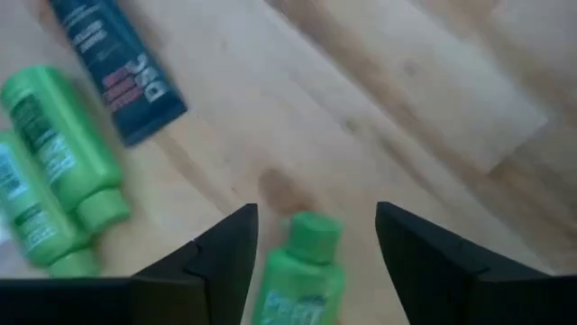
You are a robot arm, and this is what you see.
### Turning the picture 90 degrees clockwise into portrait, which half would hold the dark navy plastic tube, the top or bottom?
top

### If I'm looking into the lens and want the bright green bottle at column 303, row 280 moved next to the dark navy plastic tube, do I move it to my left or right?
right

